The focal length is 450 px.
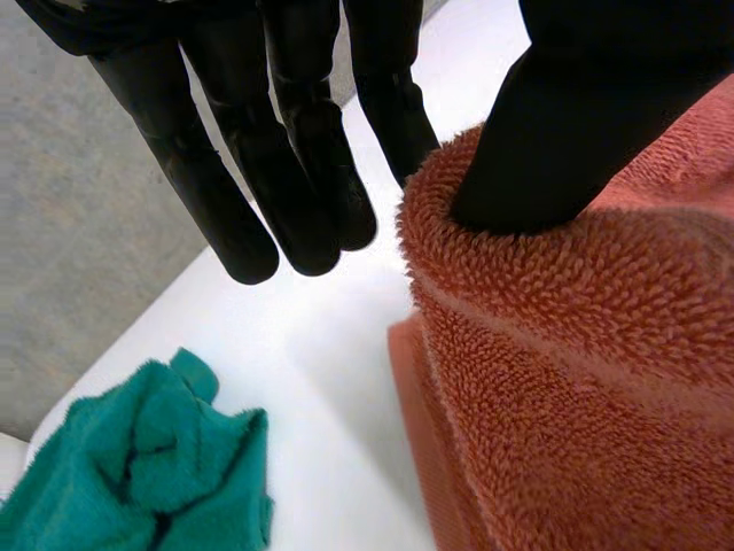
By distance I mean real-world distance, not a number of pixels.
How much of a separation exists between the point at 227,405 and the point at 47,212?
1.158ft

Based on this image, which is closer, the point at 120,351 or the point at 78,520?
the point at 78,520

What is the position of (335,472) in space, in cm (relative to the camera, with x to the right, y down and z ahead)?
(-1.7, 10.2, 23.7)

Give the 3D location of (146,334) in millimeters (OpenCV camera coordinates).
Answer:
(-262, 65, 528)

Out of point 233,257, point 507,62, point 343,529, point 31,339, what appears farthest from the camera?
point 31,339

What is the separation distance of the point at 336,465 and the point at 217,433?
81 millimetres

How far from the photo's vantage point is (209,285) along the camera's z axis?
0.50 meters

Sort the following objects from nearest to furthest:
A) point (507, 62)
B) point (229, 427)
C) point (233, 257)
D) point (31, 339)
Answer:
point (233, 257) < point (229, 427) < point (507, 62) < point (31, 339)

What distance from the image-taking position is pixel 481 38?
512 millimetres

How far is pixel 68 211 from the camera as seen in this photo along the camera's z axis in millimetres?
512

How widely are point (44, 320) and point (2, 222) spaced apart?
0.399 feet

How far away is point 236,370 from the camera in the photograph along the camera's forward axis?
350mm

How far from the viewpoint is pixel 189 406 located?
0.949ft

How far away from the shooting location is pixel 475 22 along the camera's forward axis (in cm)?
55.4

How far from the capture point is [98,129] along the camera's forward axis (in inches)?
20.09

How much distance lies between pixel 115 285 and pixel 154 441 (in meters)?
0.33

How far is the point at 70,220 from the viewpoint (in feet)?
1.69

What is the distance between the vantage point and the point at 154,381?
31.9 centimetres

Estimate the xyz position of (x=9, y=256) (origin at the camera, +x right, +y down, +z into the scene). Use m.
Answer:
(-0.397, -0.025, 0.494)

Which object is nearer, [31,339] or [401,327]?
[401,327]

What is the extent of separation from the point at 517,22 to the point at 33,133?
531mm

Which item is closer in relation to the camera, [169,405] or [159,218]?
[169,405]

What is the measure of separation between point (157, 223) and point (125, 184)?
0.06m
